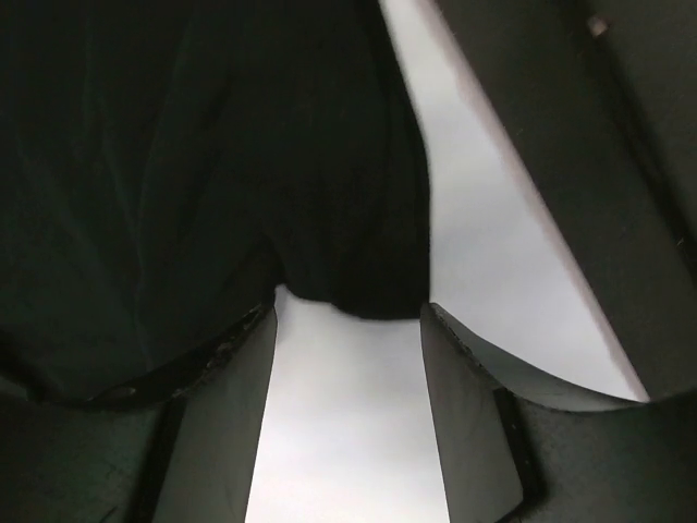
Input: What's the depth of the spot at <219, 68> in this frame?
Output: It's roughly 14.4 cm from the lens.
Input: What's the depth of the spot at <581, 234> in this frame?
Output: It's roughly 13.9 cm from the lens.
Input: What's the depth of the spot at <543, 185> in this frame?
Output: It's roughly 13.5 cm from the lens.
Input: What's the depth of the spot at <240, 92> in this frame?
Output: It's roughly 14.6 cm from the lens.
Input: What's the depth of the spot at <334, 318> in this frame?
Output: It's roughly 20.0 cm from the lens.
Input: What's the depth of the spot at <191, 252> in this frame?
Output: It's roughly 17.4 cm from the lens.
